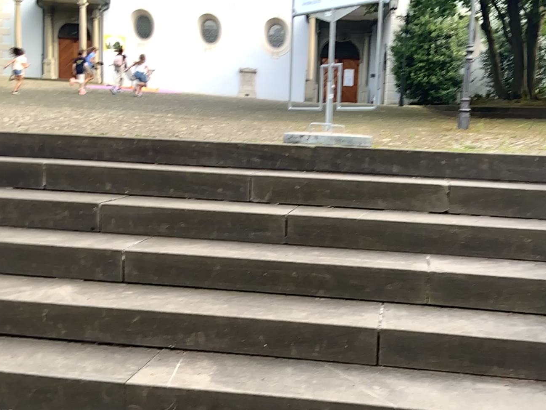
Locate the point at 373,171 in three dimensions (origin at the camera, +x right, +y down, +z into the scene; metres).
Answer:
(0.53, -0.18, 3.51)

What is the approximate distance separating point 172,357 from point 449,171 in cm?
178

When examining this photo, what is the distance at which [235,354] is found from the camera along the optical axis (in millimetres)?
2427

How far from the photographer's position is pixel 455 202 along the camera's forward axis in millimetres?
3252

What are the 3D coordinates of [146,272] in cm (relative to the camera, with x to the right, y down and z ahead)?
(-54, 29, 291)

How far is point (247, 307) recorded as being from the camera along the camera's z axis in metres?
2.68

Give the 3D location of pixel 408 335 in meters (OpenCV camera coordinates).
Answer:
(0.49, 0.47, 2.41)

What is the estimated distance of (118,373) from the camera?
2.31 m

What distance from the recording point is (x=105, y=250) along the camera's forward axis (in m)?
2.96

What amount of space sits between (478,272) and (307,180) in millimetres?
1115

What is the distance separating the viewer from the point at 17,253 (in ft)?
9.75

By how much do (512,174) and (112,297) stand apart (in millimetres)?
2025

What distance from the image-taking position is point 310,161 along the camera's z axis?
3676 millimetres

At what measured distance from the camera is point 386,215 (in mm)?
3221

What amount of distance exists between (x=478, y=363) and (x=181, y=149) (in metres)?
2.22

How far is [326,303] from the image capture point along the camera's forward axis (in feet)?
8.70

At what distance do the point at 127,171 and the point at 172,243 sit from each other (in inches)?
33.1
